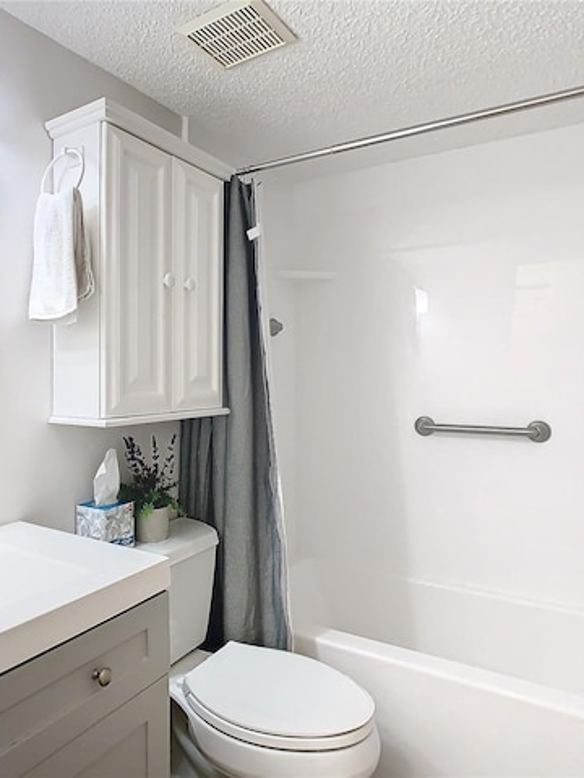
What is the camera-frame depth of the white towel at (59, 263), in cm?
137.7
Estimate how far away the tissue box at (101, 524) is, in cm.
153.8
